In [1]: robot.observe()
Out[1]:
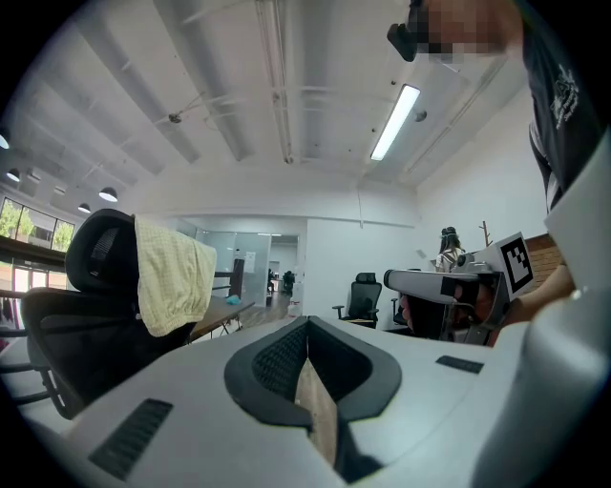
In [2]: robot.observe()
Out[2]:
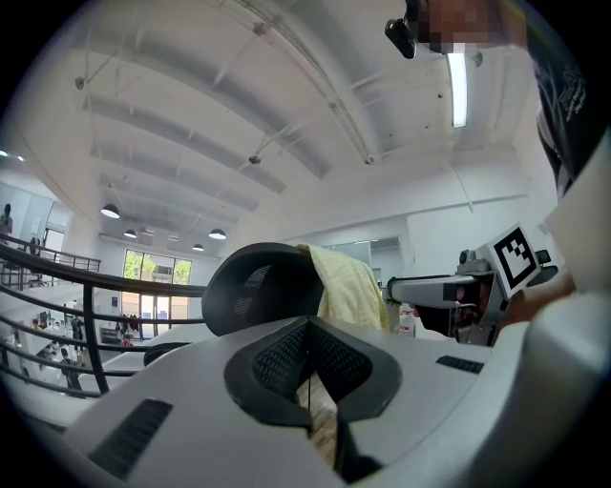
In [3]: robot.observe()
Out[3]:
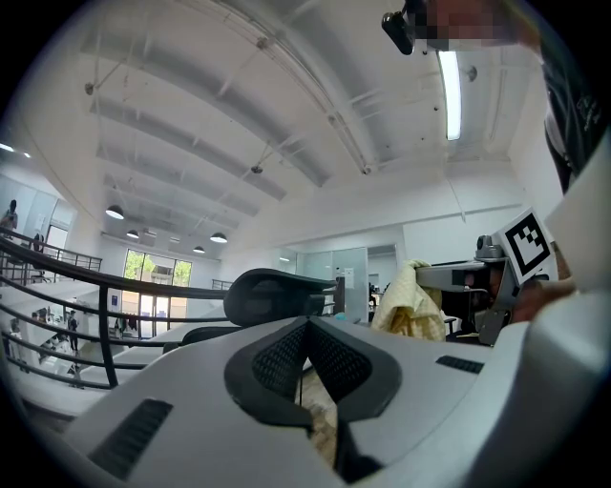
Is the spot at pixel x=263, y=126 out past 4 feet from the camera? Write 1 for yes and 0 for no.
1

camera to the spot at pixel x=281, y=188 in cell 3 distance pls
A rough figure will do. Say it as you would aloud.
thirteen feet

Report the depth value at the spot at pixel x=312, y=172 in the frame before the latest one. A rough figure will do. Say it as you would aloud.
ten feet

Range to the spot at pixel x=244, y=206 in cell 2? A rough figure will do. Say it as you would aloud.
fifteen feet

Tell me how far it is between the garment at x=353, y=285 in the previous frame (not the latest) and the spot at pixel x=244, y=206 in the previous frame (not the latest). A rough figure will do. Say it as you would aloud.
sixteen feet

